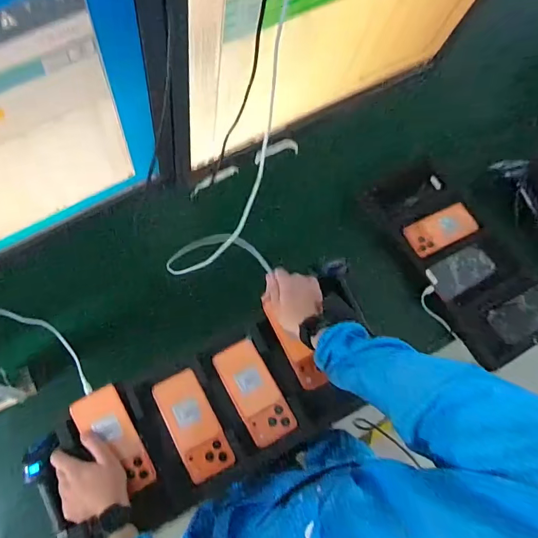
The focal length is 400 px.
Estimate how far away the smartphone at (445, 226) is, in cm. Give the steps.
Edge pixels: (409, 246), (471, 213)
Real size across the view ≈ 15.6 cm
Apparent size = √((471 − 409)² + (246 − 213)²) = 70 px
Depth = focal length × real size / apparent size = 400 × 15.6 / 70 = 89.1 cm
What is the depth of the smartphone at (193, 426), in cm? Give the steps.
Edge pixels: (169, 377), (216, 474)
Real size across the view ≈ 17.6 cm
Apparent size = √((216 − 169)² + (474 − 377)²) = 108 px
Depth = focal length × real size / apparent size = 400 × 17.6 / 108 = 65.2 cm
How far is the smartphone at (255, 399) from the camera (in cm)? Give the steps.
Edge pixels: (229, 346), (280, 439)
Real size across the view ≈ 17.6 cm
Apparent size = √((280 − 229)² + (439 − 346)²) = 106 px
Depth = focal length × real size / apparent size = 400 × 17.6 / 106 = 66.4 cm
